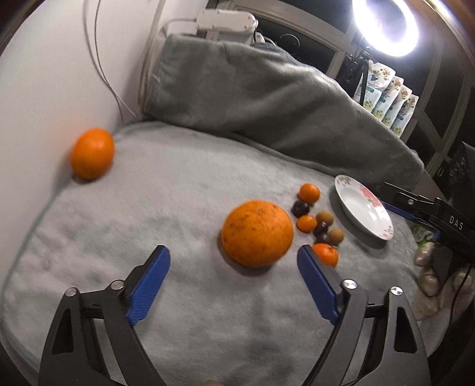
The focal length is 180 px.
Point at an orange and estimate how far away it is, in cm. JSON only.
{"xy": [258, 229], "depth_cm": 15.7}
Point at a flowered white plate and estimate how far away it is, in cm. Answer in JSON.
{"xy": [360, 204], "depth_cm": 34.7}
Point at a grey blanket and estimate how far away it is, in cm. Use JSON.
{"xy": [253, 95], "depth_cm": 30.7}
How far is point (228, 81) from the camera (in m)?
0.296
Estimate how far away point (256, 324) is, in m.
0.133
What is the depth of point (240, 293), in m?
0.153
